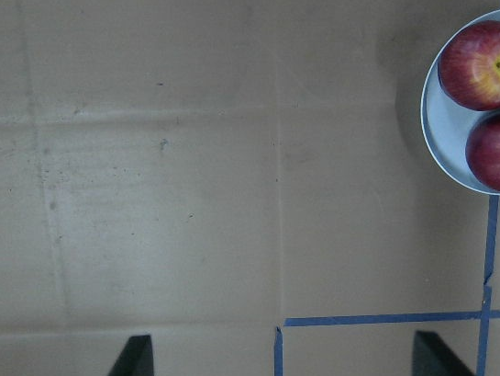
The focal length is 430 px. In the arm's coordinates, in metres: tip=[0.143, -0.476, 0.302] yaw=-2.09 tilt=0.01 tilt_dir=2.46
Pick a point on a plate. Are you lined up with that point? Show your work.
Plate: at (450, 122)
Where the gripper would land: (261, 210)
Error right in the image ≈ 0.194 m
Error up in the image ≈ 0.087 m
Image right, in the arm's axes = (cos(yaw), sin(yaw)) = (cos(-2.09), sin(-2.09)) = (-0.496, -0.868)
Image up, in the arm's axes = (-sin(yaw), cos(yaw)) = (0.868, -0.496)
Move = error right × image right + error up × image up = 0.194 × (-0.496, -0.868) + 0.087 × (0.868, -0.496) = (-0.021, -0.212) m
Goal = tip + move = (0.143, -0.476) + (-0.021, -0.212) = (0.122, -0.688) m
Length of the move = √((-0.021)² + (-0.212)²) = 0.213 m
Lined up (within 0.02 m)? 0.213 ≥ 0.02, so no
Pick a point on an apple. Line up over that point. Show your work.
Apple: at (488, 62)
Where the gripper would land: (261, 210)
Error right in the image ≈ 0.196 m
Error up in the image ≈ 0.135 m
Image right, in the arm's axes = (cos(yaw), sin(yaw)) = (cos(-2.09), sin(-2.09)) = (-0.496, -0.868)
Image up, in the arm's axes = (-sin(yaw), cos(yaw)) = (0.868, -0.496)
Move = error right × image right + error up × image up = 0.196 × (-0.496, -0.868) + 0.135 × (0.868, -0.496) = (0.020, -0.237) m
Goal = tip + move = (0.143, -0.476) + (0.020, -0.237) = (0.163, -0.713) m
Length of the move = √(0.020² + (-0.237)²) = 0.238 m
Lined up already (within 0.02 m)? 0.238 ≥ 0.02, so no
